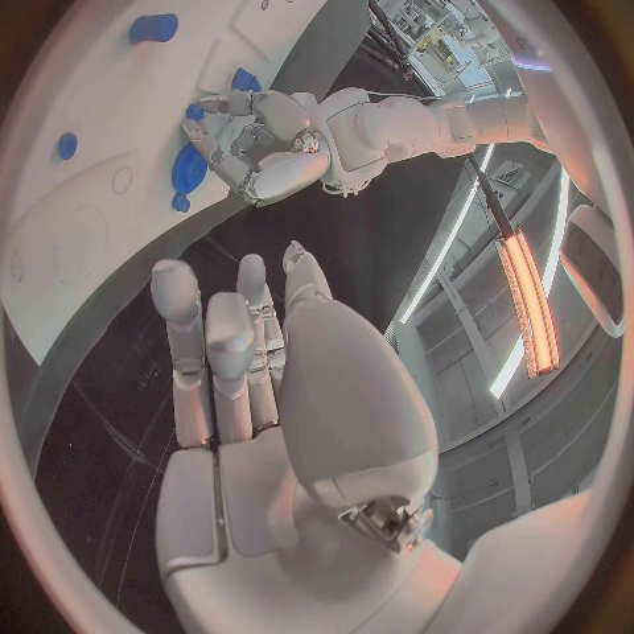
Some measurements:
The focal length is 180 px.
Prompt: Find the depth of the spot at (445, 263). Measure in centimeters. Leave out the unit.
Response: 237.1

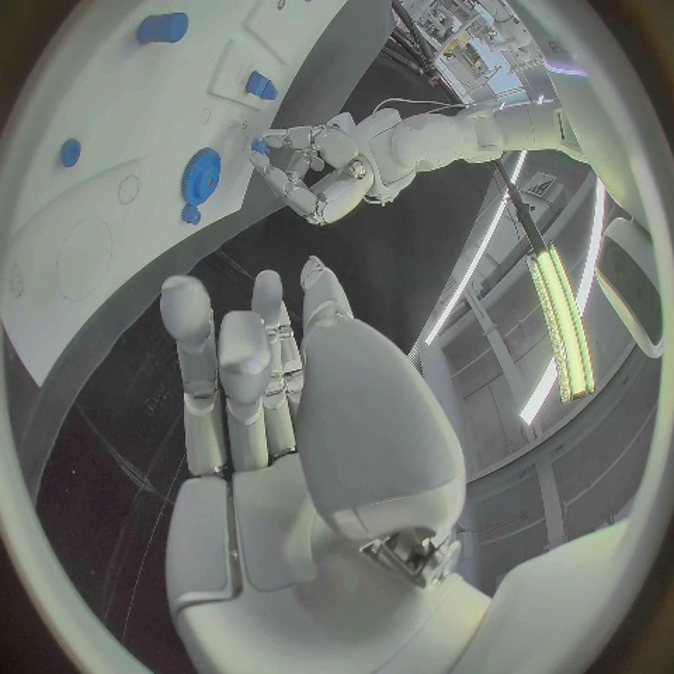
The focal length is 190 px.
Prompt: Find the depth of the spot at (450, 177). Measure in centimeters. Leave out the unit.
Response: 81.0

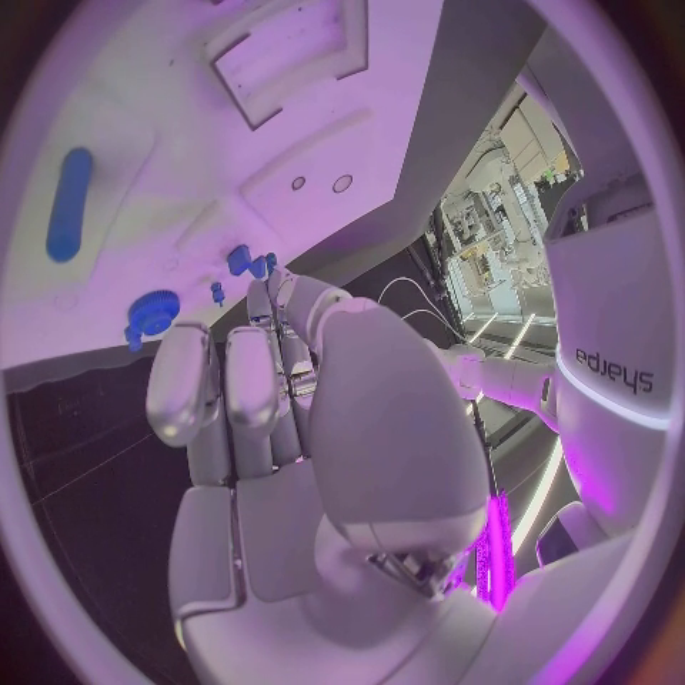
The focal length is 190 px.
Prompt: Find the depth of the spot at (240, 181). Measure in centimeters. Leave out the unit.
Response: 11.2

